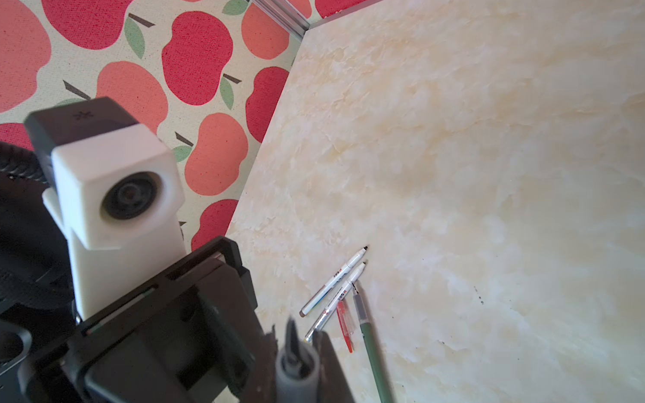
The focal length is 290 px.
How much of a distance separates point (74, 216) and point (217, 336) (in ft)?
0.269

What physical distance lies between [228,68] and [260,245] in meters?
0.393

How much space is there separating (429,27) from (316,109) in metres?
0.215

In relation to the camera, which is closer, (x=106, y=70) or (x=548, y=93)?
(x=548, y=93)

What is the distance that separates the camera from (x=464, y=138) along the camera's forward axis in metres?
0.319

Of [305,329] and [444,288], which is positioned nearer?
[444,288]

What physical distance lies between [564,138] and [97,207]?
1.066ft

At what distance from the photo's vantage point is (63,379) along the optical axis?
11.2 cm

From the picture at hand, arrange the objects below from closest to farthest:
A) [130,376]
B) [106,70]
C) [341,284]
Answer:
1. [130,376]
2. [341,284]
3. [106,70]

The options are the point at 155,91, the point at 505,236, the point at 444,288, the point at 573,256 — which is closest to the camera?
the point at 573,256

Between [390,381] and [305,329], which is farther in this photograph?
[305,329]

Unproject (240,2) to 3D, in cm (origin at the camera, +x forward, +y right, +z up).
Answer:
(61.9, -18.8, 42.7)

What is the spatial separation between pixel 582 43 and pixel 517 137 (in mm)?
88

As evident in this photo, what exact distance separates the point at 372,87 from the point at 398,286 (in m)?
0.274

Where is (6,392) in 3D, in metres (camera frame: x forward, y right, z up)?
(0.164, -0.192, -0.109)

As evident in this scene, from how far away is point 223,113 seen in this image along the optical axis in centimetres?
64.7

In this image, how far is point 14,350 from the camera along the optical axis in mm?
165

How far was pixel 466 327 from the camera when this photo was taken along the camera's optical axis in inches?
10.64

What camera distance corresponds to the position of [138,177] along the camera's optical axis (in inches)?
3.78

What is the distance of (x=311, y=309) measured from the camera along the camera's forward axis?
1.320ft

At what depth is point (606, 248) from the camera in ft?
0.738

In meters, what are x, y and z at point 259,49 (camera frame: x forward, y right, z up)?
(0.669, -0.154, 0.346)

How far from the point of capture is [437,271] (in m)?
0.300
